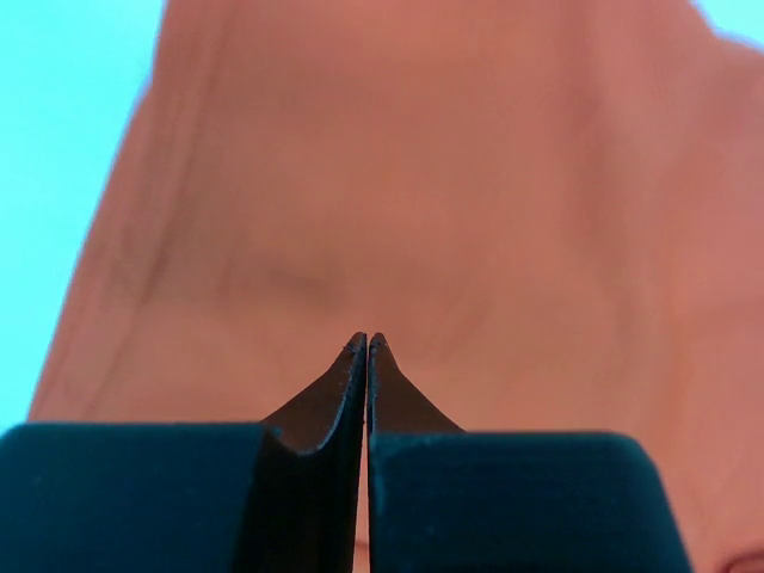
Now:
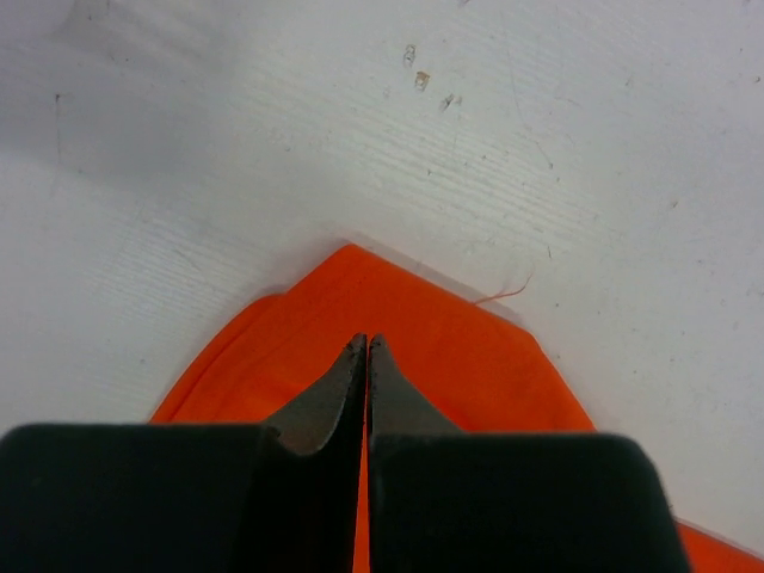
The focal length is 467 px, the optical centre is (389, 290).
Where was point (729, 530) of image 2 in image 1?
out of view
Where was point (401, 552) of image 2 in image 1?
on the gripper
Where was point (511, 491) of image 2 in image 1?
on the gripper
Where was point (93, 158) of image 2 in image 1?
out of view
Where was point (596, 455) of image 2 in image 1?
on the gripper
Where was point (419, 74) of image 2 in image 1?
out of view
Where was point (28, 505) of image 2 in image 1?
on the gripper
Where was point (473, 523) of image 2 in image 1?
on the gripper
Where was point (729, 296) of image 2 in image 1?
out of view
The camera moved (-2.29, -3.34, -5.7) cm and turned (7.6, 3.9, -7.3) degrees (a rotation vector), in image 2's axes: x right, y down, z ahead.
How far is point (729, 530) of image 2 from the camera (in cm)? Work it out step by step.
Same point in image 1: out of view, so can't triangulate
Depth ~ 28.5 cm
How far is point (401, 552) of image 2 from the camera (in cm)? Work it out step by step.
Same point in image 1: it moves with the camera, so can't triangulate
Depth ~ 3.0 cm
